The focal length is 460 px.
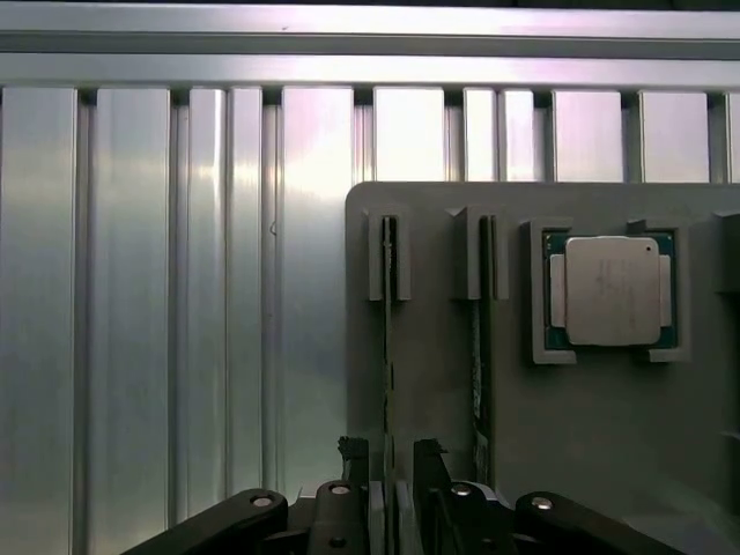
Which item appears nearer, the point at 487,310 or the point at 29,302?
the point at 487,310

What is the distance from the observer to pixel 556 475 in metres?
0.188

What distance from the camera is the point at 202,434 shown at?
19.2 cm

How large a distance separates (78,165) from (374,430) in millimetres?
169

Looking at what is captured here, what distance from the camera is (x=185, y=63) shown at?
19.6cm

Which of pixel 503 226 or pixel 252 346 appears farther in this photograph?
pixel 252 346

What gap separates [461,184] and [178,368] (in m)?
0.143

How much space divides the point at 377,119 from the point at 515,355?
0.382 ft

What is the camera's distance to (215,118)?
0.197m

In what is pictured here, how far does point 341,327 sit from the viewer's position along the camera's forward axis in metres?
0.192

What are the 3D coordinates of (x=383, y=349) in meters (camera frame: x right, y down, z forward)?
(0.006, 0.027, 0.185)

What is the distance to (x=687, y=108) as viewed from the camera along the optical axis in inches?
7.97

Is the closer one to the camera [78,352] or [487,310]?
[487,310]

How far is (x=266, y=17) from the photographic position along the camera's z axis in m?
0.198

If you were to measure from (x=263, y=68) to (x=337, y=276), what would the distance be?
3.81 inches

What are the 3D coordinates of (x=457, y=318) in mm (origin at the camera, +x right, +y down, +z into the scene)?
(36, 15, 188)

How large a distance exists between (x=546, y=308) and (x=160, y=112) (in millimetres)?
182

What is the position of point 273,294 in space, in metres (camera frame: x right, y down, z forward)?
(-0.041, 0.005, 0.195)

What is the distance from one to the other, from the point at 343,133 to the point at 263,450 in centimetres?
14.0

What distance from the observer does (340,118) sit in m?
0.197

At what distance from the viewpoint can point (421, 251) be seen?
0.189 meters
